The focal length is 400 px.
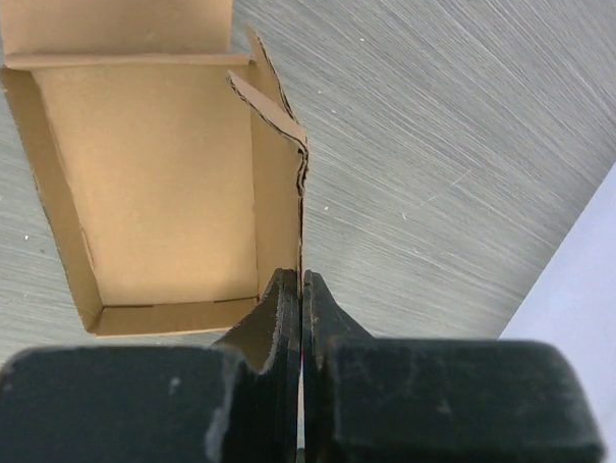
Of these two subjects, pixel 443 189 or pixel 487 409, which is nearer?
pixel 487 409

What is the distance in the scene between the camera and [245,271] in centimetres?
34.8

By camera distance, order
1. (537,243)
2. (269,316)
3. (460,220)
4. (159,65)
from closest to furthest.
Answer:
(269,316), (159,65), (460,220), (537,243)

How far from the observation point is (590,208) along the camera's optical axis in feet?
1.836

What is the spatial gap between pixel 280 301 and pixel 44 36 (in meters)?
0.235

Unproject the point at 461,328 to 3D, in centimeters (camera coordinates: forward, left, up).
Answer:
(54.4, -21.0, -13.3)

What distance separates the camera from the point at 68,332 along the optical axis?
33.6cm

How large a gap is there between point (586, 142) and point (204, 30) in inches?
19.21

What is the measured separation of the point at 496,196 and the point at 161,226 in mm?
379

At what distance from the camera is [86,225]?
0.299 m

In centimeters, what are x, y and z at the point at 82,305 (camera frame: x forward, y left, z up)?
(30.5, 17.3, -5.7)

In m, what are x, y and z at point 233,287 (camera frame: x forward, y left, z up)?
(0.351, 0.065, -0.049)

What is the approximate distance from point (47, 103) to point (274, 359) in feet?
0.900

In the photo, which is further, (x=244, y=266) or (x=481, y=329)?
(x=481, y=329)

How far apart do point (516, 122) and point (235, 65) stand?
33.1 cm

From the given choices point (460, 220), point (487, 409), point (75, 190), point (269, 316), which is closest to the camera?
point (487, 409)

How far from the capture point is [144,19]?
0.824 ft

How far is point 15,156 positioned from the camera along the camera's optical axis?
0.909ft

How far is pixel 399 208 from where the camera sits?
425 mm

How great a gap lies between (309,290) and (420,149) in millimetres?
322

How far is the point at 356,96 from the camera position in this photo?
1.180ft

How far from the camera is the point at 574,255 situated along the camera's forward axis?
57.2cm

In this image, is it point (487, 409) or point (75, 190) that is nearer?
point (487, 409)
